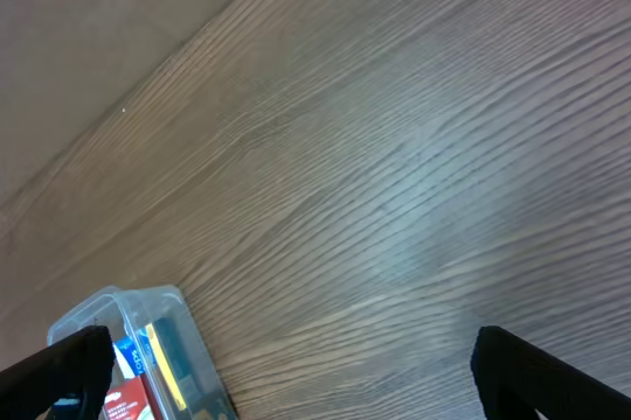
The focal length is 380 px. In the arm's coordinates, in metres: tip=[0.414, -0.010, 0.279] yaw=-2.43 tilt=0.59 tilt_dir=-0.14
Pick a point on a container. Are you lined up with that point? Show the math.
Container: at (144, 313)
Where the gripper would land: (411, 248)
Error right in the image ≈ -0.280 m
Error up in the image ≈ -0.082 m
Image right, in the arm's axes = (cos(yaw), sin(yaw)) = (cos(-2.43), sin(-2.43)) = (-0.757, -0.653)
Image up, in the arm's axes = (-sin(yaw), cos(yaw)) = (0.653, -0.757)
Move = error right * image right + error up * image up = -0.280 * (-0.757, -0.653) + (-0.082) * (0.653, -0.757) = (0.158, 0.245) m
Target = tip + move = (0.414, -0.010) + (0.158, 0.245) = (0.572, 0.235) m
Distance to move = sqrt(0.158^2 + 0.245^2) = 0.292 m
Lined up (within 0.02 m)? 0.292 >= 0.02, so no
